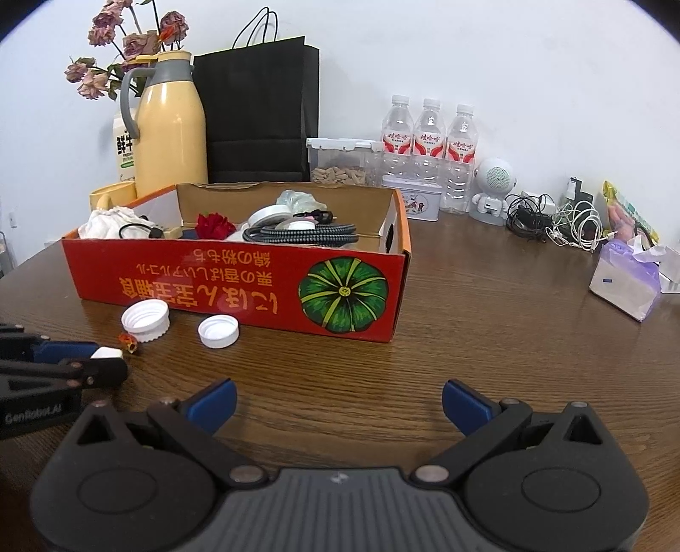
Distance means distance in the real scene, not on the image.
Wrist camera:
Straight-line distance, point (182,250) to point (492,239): 457 millimetres.
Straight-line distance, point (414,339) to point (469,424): 132 millimetres.
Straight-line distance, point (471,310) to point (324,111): 530 millimetres.
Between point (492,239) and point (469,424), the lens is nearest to point (469,424).
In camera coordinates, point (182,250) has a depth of 206 millimetres.
